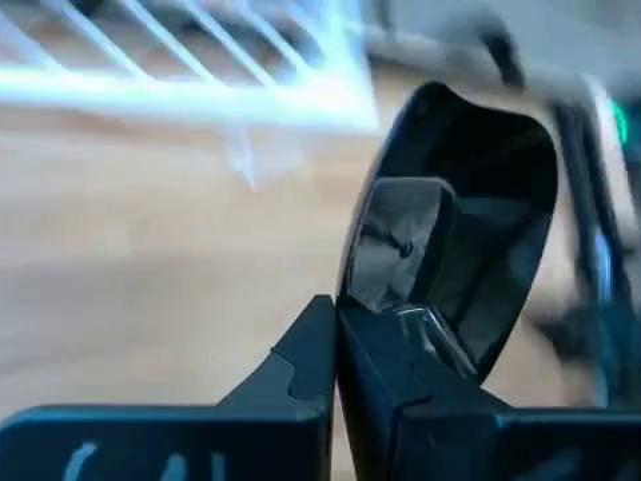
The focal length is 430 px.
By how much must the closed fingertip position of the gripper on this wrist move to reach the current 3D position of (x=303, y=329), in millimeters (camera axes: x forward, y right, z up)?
(-27, -8, 3)

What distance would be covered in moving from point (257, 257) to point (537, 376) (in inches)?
16.75

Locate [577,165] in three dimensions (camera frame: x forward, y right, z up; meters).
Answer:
(0.697, 0.403, 0.118)

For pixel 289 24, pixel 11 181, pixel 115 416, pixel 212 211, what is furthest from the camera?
pixel 289 24

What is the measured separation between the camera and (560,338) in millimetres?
614

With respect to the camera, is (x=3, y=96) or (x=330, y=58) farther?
(x=330, y=58)

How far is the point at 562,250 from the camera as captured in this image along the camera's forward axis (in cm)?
64.7

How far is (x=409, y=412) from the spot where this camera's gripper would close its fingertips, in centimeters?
5.3

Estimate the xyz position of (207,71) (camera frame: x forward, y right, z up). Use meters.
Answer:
(0.380, -0.100, 0.150)

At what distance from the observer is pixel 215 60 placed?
1.267ft

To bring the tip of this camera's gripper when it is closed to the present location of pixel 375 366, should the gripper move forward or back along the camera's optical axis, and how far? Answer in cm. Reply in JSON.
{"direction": "back", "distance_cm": 3.9}

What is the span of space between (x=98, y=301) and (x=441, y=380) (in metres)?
0.29

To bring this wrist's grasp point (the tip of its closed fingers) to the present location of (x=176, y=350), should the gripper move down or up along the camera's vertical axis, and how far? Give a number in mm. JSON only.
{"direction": "down", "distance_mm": 64}

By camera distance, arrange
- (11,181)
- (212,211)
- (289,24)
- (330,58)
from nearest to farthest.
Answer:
1. (11,181)
2. (212,211)
3. (289,24)
4. (330,58)

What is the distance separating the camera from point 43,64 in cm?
30.5

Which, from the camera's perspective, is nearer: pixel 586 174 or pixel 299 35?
pixel 299 35

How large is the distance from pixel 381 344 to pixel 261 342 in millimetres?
300

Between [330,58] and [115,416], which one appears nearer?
[115,416]

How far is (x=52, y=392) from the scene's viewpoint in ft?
0.90

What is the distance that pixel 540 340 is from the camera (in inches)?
23.22

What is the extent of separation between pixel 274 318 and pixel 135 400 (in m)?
0.13

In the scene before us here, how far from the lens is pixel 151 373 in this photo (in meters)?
0.31

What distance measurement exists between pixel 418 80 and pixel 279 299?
33.5 centimetres

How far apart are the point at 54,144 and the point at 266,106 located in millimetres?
186

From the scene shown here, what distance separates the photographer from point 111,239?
31.1cm

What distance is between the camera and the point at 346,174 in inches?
17.74

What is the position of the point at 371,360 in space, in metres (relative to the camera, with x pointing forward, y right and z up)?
(0.073, 0.009, -0.020)
